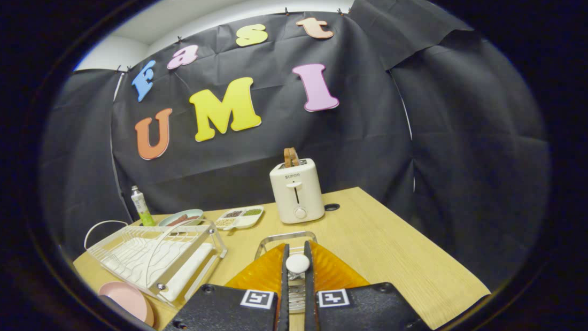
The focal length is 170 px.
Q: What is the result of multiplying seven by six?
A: Forty-two
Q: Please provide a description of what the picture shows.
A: A gripper with orange fingers extends over a light wooden table holding several kitchen items, with colourful letters hung on a black curtain behind it.
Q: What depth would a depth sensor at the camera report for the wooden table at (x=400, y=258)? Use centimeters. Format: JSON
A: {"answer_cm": 21.0}
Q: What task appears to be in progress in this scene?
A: A gripper appears to be handling items on a table set up for preparing food.
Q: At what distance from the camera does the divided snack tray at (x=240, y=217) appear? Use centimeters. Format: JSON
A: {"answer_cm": 52.4}
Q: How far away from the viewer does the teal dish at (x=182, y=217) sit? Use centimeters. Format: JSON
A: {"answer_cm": 57.1}
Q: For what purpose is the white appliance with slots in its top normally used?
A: It is normally used to brown slices of bread with heat.
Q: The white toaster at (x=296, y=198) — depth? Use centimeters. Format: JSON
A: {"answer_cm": 41.8}
